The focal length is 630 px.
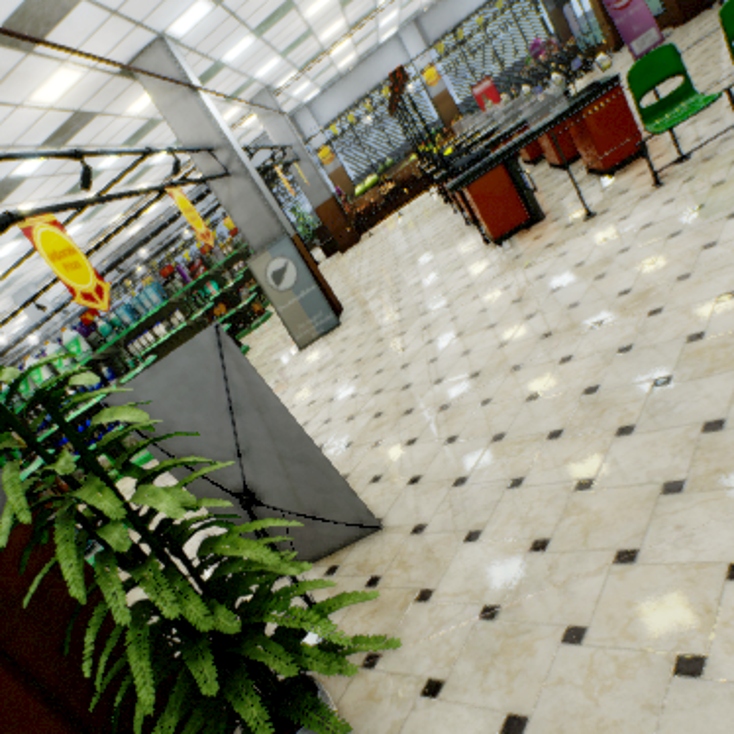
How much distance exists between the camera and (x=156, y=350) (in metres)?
14.4

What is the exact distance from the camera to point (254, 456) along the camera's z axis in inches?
143

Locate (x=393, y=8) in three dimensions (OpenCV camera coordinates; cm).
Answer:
(66, -1106, 2211)

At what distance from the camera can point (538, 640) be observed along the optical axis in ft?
8.16

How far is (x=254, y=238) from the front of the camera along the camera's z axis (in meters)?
10.9

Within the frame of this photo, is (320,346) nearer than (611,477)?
No

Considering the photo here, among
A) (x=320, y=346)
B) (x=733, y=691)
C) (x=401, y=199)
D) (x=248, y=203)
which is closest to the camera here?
(x=733, y=691)

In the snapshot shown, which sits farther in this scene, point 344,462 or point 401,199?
point 401,199

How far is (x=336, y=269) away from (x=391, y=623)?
15.1 meters

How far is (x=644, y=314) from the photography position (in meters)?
4.63

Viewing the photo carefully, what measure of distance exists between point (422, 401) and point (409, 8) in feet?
74.0

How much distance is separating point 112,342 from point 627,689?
920 centimetres

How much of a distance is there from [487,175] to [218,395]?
6145mm

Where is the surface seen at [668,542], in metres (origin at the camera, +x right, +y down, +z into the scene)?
(1.22, 0.73, 2.62)

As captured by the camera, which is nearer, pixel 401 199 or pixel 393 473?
pixel 393 473

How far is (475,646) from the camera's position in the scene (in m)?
2.63

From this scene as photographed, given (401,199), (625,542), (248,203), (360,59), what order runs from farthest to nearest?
(360,59) → (401,199) → (248,203) → (625,542)

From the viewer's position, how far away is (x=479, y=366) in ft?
18.1

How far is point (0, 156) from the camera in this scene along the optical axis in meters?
4.51

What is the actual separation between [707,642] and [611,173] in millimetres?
7411

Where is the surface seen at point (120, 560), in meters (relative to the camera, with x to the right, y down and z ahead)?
(-0.88, 0.69, 2.08)

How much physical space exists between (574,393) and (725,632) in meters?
2.18

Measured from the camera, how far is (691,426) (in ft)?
10.6
